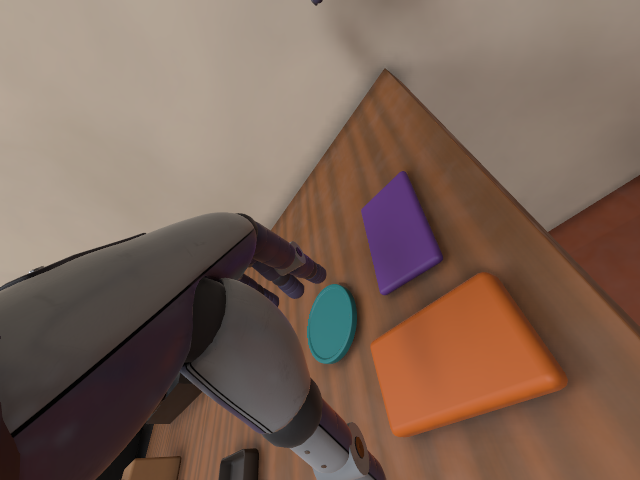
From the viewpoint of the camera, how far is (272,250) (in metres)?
0.152

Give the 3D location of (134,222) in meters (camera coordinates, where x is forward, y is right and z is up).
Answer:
(0.725, -0.494, 0.047)

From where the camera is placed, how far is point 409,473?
24.4 cm

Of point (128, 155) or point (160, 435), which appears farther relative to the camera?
point (160, 435)

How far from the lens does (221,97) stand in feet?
1.741

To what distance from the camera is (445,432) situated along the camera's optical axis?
230 mm

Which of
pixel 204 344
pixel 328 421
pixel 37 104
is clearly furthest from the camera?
pixel 37 104

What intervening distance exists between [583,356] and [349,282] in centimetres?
26.3

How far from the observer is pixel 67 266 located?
0.201 ft

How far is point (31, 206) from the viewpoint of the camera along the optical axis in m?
0.656

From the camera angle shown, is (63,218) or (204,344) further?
(63,218)

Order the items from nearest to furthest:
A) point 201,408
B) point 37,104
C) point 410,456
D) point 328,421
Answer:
point 328,421 → point 410,456 → point 37,104 → point 201,408

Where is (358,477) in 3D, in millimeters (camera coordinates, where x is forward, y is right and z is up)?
(108, 15, -94)

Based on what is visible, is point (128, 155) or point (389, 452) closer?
point (389, 452)

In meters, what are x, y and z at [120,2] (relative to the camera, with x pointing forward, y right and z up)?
(0.419, -0.307, 0.365)

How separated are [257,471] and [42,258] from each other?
2.741ft

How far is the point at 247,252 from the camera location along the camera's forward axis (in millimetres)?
112

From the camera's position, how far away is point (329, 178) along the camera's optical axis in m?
0.577

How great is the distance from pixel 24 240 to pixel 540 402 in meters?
1.089

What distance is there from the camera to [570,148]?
0.712m

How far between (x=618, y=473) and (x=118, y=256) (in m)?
0.260

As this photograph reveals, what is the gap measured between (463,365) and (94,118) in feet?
2.364

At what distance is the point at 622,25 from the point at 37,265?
59.50 inches
